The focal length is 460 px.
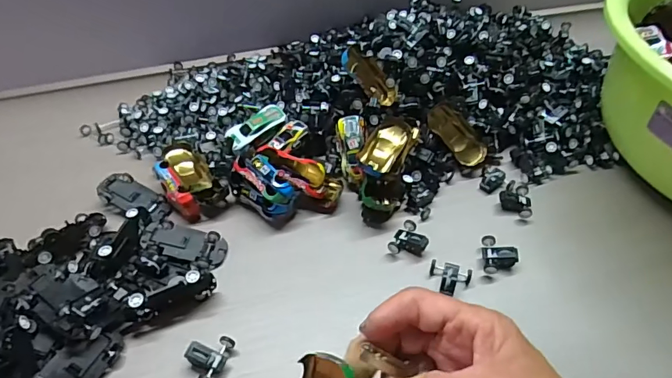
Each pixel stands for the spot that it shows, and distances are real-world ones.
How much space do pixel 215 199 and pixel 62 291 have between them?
128 mm

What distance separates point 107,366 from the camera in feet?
0.987

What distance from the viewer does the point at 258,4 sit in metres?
0.650

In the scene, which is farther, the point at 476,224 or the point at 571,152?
the point at 571,152

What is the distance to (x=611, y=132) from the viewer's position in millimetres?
436

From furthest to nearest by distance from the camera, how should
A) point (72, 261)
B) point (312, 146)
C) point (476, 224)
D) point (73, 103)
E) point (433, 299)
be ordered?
1. point (73, 103)
2. point (312, 146)
3. point (476, 224)
4. point (72, 261)
5. point (433, 299)

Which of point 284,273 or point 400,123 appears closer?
point 284,273

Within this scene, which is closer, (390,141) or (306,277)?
(306,277)

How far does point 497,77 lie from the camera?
1.532 feet

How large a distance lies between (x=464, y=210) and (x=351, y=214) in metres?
0.099

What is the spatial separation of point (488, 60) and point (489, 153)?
0.097m

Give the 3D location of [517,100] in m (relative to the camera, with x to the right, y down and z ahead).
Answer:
(0.182, -0.089, 0.466)

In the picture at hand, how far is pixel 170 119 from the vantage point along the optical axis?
464 mm

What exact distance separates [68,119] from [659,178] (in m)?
0.561

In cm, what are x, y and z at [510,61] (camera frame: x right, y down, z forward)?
(17.9, -13.1, 47.7)

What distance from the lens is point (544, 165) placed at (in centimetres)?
43.7

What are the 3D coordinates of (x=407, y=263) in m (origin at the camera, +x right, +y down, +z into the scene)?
(0.057, 0.059, 0.368)

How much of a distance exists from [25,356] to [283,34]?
20.60 inches

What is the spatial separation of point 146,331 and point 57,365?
55mm

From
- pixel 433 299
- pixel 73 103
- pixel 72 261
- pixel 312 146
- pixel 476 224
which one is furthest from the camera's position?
pixel 73 103

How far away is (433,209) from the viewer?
40.8 centimetres

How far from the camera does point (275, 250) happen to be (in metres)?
0.376

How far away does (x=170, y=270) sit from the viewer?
353 mm
